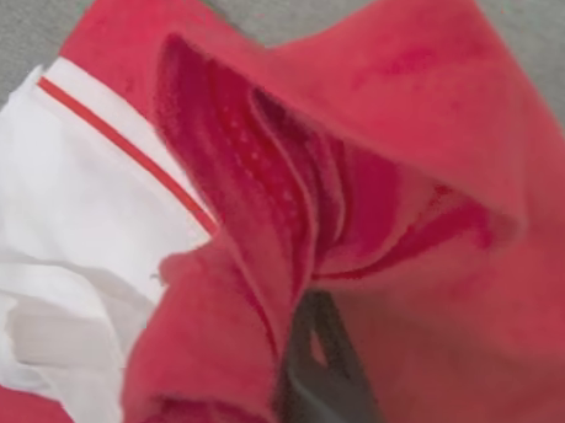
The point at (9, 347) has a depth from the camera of 7.2 in.
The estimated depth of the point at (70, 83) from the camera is 8.0 in.
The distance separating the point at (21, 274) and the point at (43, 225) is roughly 0.7 in.
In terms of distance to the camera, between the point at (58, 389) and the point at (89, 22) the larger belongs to the point at (89, 22).
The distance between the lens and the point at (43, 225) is 7.6 in.
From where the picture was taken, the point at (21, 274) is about 7.3 in away.
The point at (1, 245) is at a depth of 7.6 in.
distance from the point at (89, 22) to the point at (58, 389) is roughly 4.9 in
